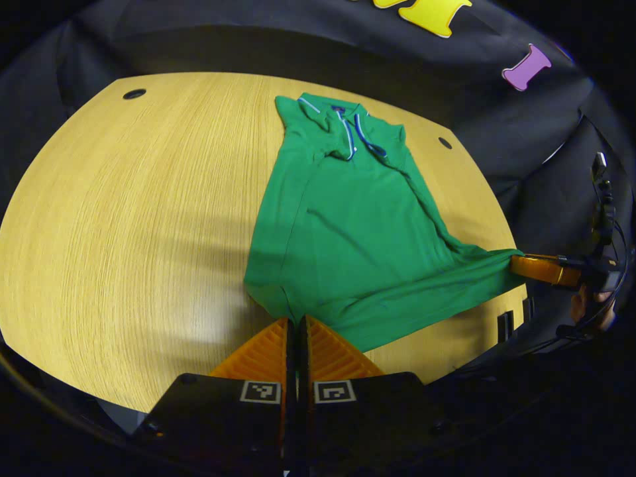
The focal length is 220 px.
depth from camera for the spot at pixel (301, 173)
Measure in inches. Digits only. 10.5
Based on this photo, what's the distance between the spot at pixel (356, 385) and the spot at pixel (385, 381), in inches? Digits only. 0.5
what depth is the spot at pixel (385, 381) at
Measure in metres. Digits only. 0.067
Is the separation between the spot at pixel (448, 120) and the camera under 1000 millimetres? Yes
